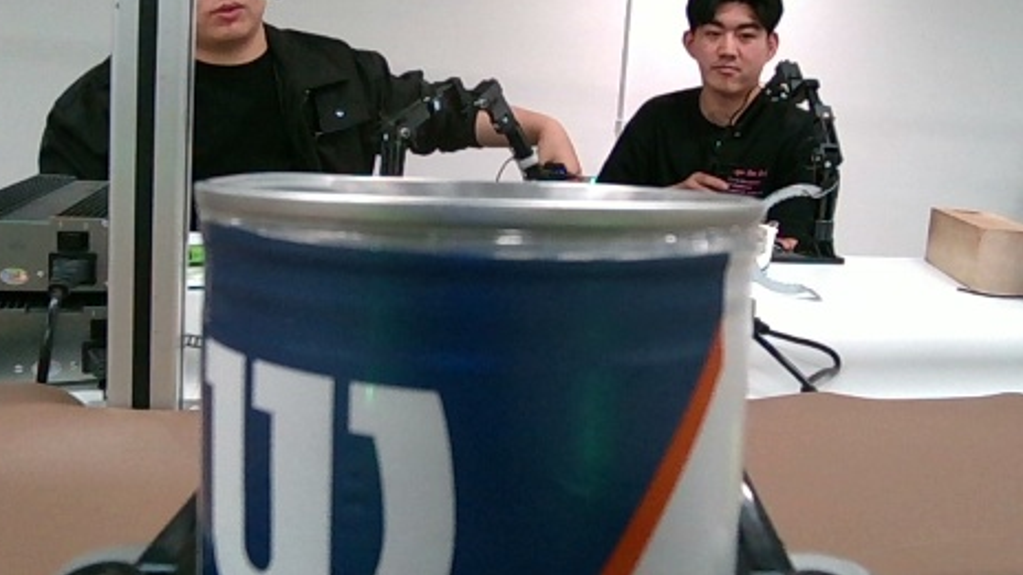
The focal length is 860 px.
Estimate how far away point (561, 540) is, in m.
0.088
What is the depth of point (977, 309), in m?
1.087
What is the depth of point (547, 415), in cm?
8.6
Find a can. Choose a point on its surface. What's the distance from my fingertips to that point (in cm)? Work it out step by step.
Where the fingertips would meet: at (484, 521), depth ≈ 16.4 cm
Can: at (475, 386), depth ≈ 8.4 cm
Forward = object depth - fingertip depth = 8.4 - 16.4 = -8.0 cm
Right of the fingertips ≈ 0.4 cm
Down from the fingertips ≈ -4.4 cm
Straight-line distance = sqrt(forward^2 + right^2 + down^2) = sqrt((-8.0)^2 + 0.4^2 + (-4.4)^2) = 9.1 cm
